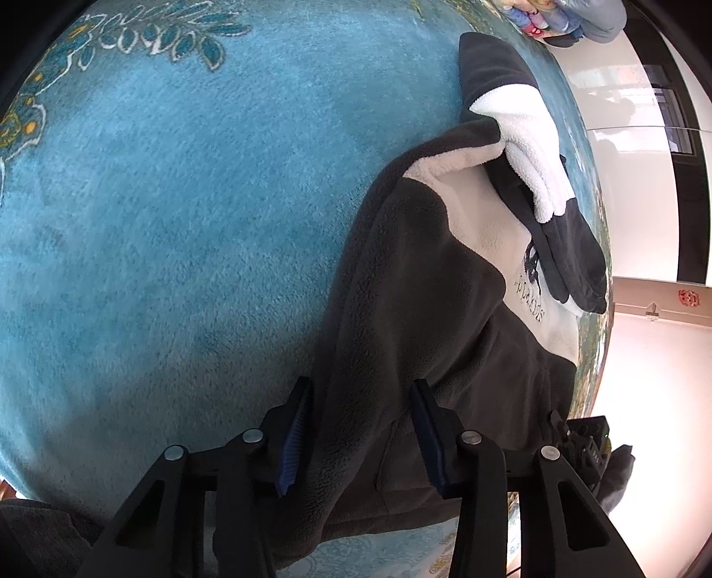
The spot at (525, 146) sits 13.0 centimeters from the camera.
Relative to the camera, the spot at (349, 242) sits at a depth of 11.1 centimeters.
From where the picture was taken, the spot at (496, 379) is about 19.0 centimeters away.
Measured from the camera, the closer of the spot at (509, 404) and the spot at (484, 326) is the spot at (484, 326).
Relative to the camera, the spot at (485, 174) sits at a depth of 16.9 centimeters.
